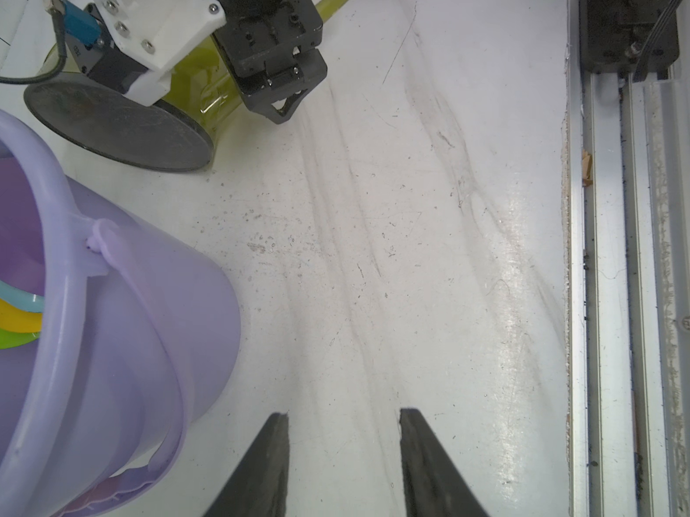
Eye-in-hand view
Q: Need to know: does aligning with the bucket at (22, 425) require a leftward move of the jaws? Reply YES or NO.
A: YES
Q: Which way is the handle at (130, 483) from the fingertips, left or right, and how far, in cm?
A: left: 12.1 centimetres
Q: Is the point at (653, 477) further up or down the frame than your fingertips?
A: down
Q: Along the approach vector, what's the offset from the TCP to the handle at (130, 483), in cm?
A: approx. 3.7 centimetres
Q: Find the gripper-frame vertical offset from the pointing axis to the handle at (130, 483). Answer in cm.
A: down: 10.4 centimetres
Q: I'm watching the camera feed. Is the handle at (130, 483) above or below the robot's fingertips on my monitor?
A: below
